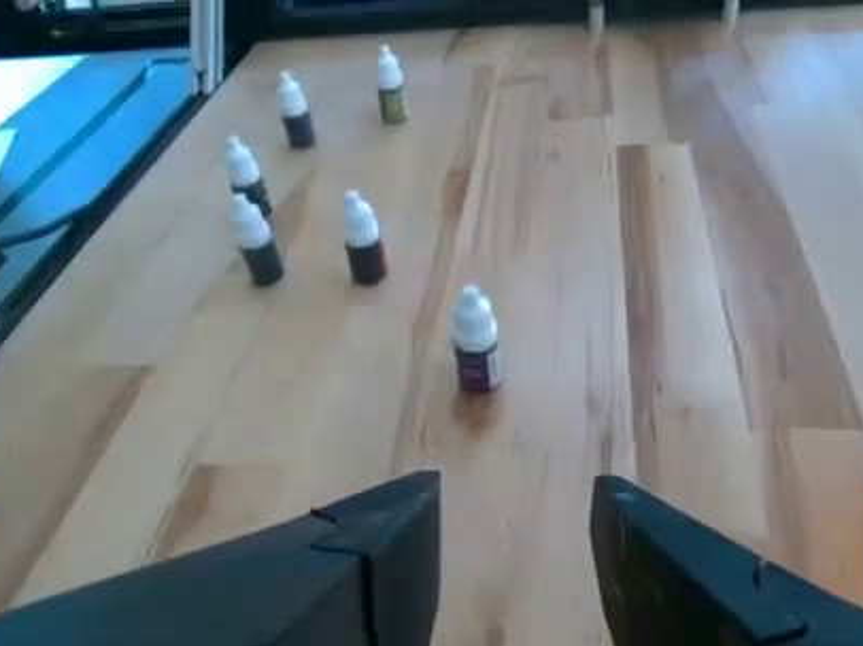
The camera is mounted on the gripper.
As pictured, are the gripper fingers to the left or the right of the white-capped bottle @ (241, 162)?
right

Moving forward 40 cm, would the gripper's fingertips stop short of the white-capped bottle? Yes or no?
no

To narrow the gap to the white-capped bottle, which vertical direction should the gripper move in the picture?
up

